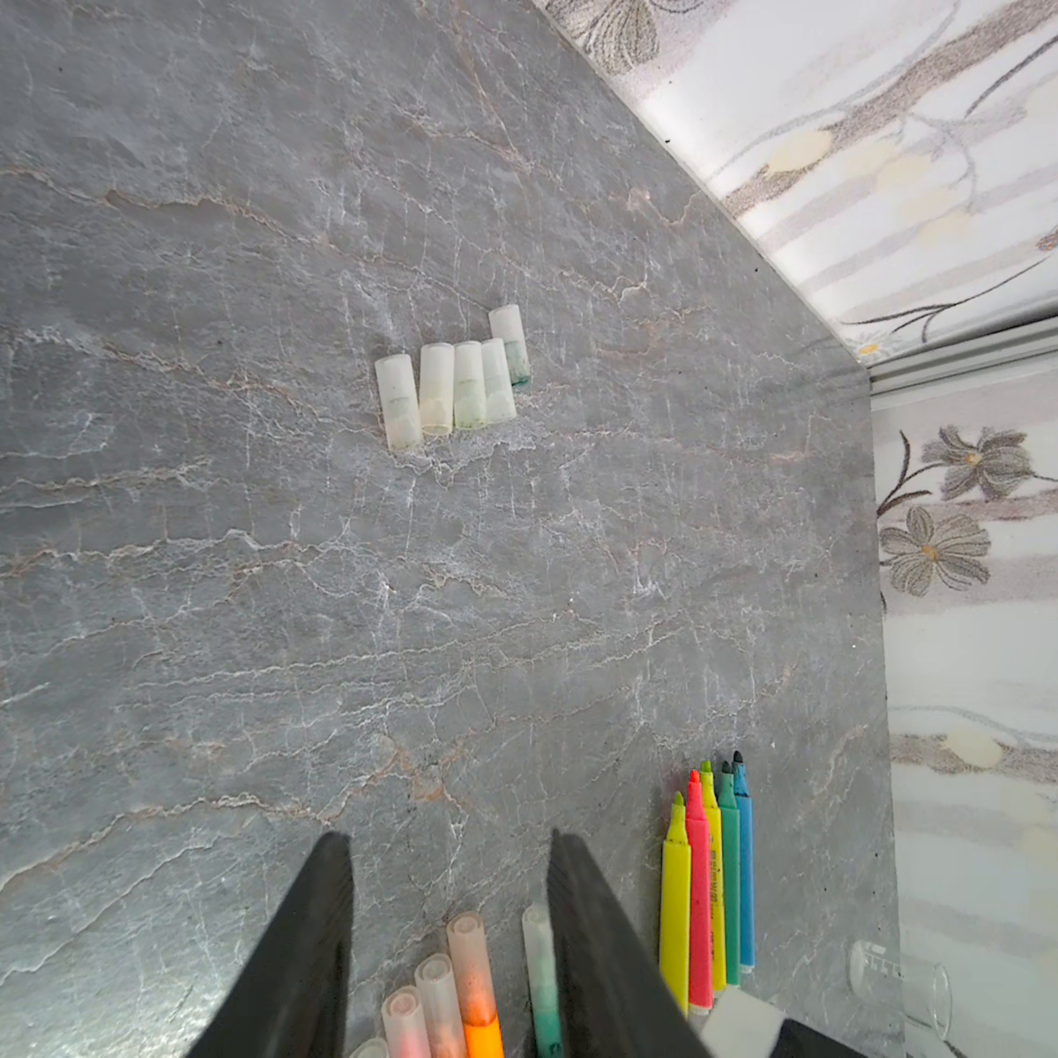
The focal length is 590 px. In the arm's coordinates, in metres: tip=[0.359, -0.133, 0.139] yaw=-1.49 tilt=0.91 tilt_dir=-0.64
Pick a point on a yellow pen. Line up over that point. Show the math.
Yellow pen: at (674, 894)
Where the gripper would land: (189, 748)
Offset right in the picture ≈ 0.262 m
Offset up in the picture ≈ -0.102 m
Picture right, in the arm's axes = (cos(yaw), sin(yaw)) = (cos(-1.49), sin(-1.49)) = (0.081, -0.997)
Picture up, in the arm's axes = (-sin(yaw), cos(yaw)) = (0.997, 0.081)
Move = offset right × picture right + offset up × picture up = 0.262 × (0.081, -0.997) + (-0.102) × (0.997, 0.081) = (-0.080, -0.269) m
New position = tip + move = (0.359, -0.133) + (-0.080, -0.269) = (0.279, -0.402) m
Distance to move = √((-0.080)² + (-0.269)²) = 0.281 m
Already lined up (within 0.02 m)? 0.281 ≥ 0.02, so no
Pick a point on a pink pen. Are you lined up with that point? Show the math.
Pink pen: at (696, 795)
Where the gripper would land: (189, 748)
Offset right in the picture ≈ 0.291 m
Offset up in the picture ≈ -0.058 m
Picture right, in the arm's axes = (cos(yaw), sin(yaw)) = (cos(-1.49), sin(-1.49)) = (0.081, -0.997)
Picture up, in the arm's axes = (-sin(yaw), cos(yaw)) = (0.997, 0.081)
Move = offset right × picture right + offset up × picture up = 0.291 × (0.081, -0.997) + (-0.058) × (0.997, 0.081) = (-0.034, -0.295) m
New position = tip + move = (0.359, -0.133) + (-0.034, -0.295) = (0.325, -0.428) m
Distance to move = √((-0.034)² + (-0.295)²) = 0.297 m
Lined up (within 0.02 m)? 0.297 ≥ 0.02, so no
